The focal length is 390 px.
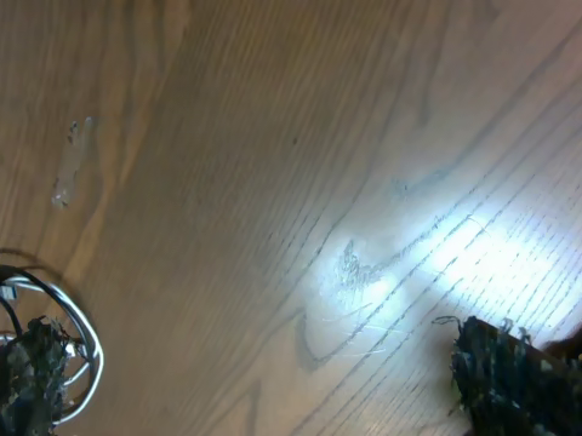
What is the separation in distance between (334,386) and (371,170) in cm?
20.0

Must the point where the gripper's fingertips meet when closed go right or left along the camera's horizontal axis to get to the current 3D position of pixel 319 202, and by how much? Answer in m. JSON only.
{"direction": "right", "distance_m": 0.031}

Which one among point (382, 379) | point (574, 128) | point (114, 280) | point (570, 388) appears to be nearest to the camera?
point (570, 388)

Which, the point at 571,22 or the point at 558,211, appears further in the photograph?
the point at 558,211

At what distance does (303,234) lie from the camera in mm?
313

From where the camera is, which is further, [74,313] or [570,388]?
[74,313]

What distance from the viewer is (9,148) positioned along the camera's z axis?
29.2 centimetres

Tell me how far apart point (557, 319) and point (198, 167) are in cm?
30.9

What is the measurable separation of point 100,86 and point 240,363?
0.857ft

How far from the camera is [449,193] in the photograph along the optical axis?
301mm

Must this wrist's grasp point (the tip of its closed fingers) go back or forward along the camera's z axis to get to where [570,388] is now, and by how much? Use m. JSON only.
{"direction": "back", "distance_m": 0.024}

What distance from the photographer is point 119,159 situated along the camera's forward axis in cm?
29.4

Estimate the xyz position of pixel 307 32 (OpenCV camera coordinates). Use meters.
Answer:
(0.010, -0.125, 0.265)

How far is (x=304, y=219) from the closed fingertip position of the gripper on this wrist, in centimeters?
21.8

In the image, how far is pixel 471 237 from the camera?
313 millimetres

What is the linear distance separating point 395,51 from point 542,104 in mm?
105

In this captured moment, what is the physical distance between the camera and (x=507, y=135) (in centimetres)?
28.7

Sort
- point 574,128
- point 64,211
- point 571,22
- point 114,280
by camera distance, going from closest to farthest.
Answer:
point 571,22 < point 574,128 < point 64,211 < point 114,280

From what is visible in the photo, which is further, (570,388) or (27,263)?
(27,263)

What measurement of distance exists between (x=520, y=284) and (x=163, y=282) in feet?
0.95

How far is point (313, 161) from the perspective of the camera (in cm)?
29.4

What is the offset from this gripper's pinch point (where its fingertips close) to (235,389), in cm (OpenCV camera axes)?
(-4.2, 12.6, 27.0)

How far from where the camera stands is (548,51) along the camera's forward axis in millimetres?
270

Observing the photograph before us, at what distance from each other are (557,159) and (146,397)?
400 millimetres

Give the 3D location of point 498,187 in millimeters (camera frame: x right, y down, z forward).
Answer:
(149, -22, 300)

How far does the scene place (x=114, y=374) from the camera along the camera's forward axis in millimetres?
363

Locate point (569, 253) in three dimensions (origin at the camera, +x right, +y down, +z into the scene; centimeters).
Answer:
(20.8, 2.7, 31.6)
